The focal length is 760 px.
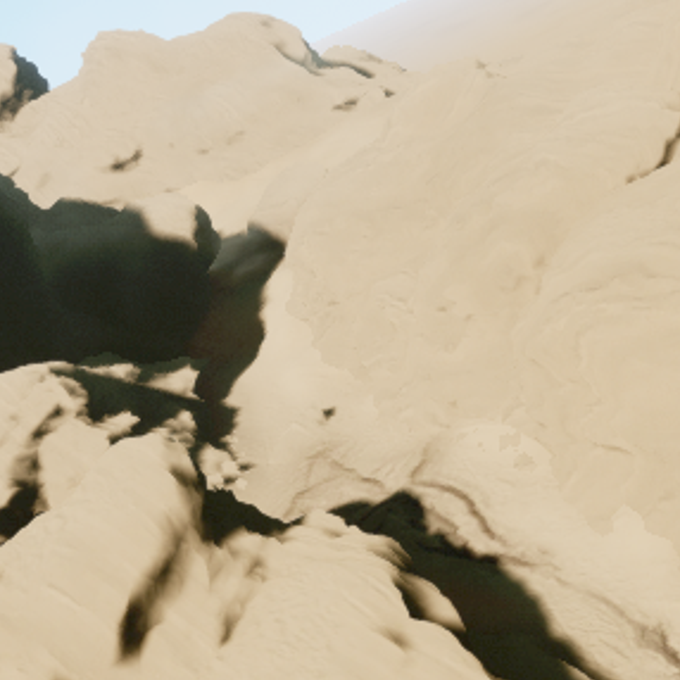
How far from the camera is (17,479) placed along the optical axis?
39.3m

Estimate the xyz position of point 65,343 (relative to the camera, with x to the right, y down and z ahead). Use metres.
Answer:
(-22.37, 0.23, 59.46)

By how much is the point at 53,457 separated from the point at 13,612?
18.4m

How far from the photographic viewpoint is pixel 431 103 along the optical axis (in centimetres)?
5076

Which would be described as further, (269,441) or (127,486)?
(269,441)

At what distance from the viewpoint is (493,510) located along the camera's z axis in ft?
120

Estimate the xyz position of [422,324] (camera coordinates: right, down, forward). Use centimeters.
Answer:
(448, -99, 4467)

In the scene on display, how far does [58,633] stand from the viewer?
913 inches

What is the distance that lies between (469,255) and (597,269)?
9.61 metres

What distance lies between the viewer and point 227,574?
87.4ft

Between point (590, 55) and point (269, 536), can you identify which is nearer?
point (269, 536)

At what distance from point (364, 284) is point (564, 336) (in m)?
20.5

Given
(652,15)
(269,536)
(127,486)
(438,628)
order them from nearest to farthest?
(438,628), (127,486), (269,536), (652,15)

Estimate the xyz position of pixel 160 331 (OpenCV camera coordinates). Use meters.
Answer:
(-16.12, -0.82, 66.07)

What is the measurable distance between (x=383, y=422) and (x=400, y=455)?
13.0 feet

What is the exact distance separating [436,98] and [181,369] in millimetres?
26747

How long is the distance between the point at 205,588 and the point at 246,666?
3556 millimetres

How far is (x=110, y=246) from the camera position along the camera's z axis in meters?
68.7

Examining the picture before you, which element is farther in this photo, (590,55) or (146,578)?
(590,55)

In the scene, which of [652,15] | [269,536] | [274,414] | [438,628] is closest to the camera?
[438,628]

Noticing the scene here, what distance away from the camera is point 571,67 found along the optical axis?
1817 inches

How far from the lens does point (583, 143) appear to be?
119ft

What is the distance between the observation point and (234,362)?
63.5m
